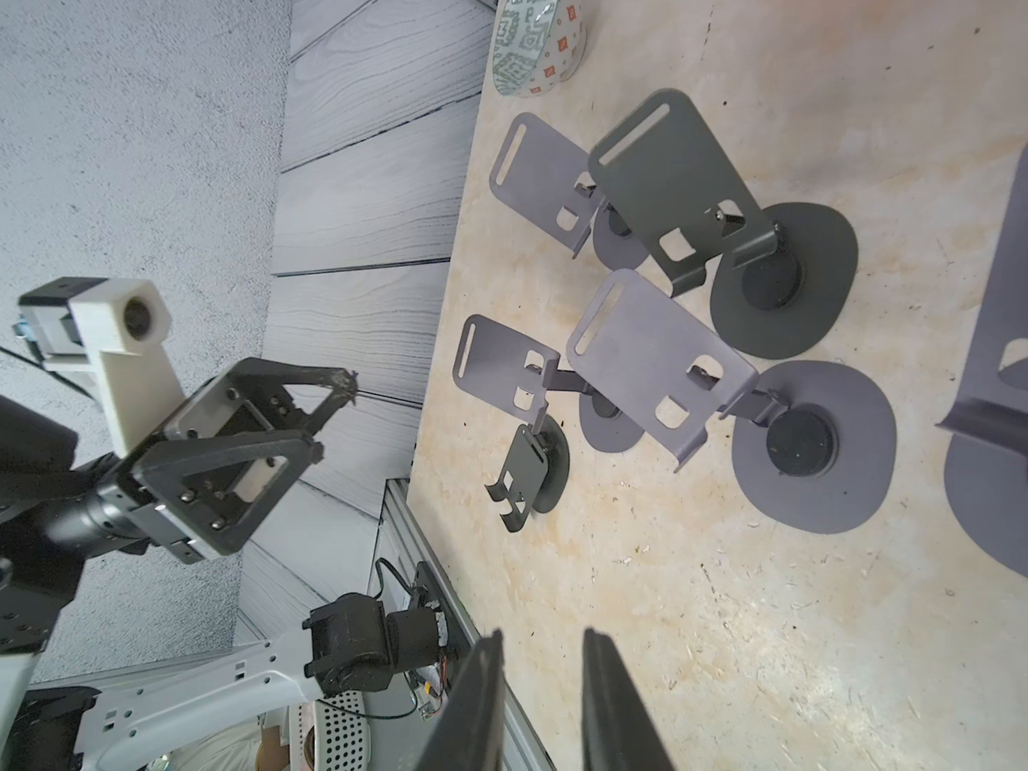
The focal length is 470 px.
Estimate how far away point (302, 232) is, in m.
0.636
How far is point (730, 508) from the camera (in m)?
0.282
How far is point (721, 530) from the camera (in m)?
0.286
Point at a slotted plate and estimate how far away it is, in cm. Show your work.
Location: (645, 345)
Opposite edges: (616, 405), (693, 317)
Span in pixels = sqrt((693 - 616)^2 + (405 - 317)^2) = 117 px
True span: about 5.6 cm
Distance from the camera = focal length * true span / span in pixels = 470 * 5.6 / 117 = 22.5 cm
